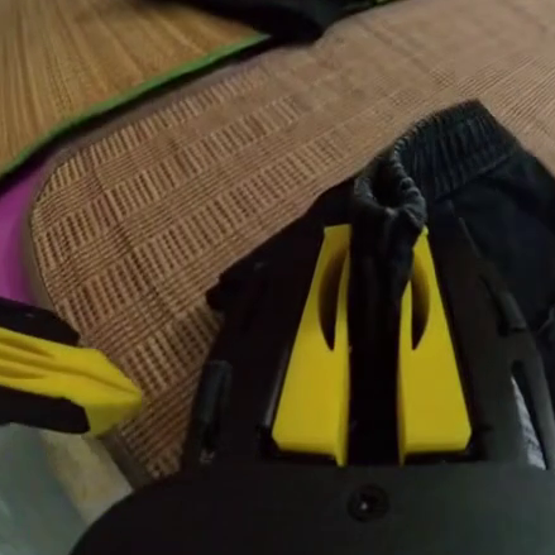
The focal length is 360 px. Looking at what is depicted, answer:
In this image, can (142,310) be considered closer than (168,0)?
Yes

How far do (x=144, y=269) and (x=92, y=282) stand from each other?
4.4cm

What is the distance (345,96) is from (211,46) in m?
0.18

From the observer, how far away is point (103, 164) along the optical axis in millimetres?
312

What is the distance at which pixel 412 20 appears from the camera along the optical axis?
391 millimetres

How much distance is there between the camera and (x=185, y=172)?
0.30 meters

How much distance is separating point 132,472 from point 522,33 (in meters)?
0.71

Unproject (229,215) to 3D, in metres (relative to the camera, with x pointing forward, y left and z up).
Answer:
(0.280, 0.038, 0.047)

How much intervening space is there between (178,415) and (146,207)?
0.526 feet

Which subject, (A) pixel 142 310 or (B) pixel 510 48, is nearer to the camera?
(A) pixel 142 310

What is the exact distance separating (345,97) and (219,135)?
0.431 feet

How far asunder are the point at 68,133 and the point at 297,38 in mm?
281

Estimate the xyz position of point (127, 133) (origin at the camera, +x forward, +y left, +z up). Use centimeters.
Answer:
(32.6, 15.3, 13.1)

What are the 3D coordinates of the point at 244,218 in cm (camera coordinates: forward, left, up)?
(27.8, 2.6, 4.5)

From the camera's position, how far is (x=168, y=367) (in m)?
0.24

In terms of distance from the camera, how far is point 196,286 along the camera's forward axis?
26.0cm

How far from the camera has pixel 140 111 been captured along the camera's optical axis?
33.7 centimetres

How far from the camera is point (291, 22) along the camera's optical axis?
1.227 feet

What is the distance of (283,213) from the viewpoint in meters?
0.28

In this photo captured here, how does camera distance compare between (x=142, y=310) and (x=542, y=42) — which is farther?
(x=542, y=42)

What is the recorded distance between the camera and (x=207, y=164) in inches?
11.89
